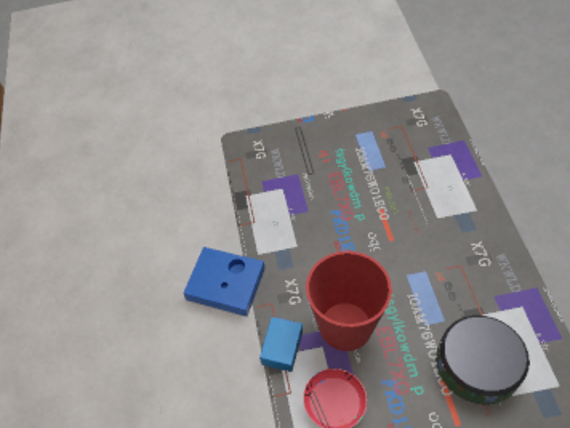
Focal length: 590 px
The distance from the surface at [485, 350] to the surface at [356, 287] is 0.142 m.
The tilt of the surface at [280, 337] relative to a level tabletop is 0 degrees.
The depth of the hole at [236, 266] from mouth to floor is 0.014 m.
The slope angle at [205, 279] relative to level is 0 degrees.
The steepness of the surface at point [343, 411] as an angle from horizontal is 0 degrees.
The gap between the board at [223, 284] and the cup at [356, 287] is 0.077 m.
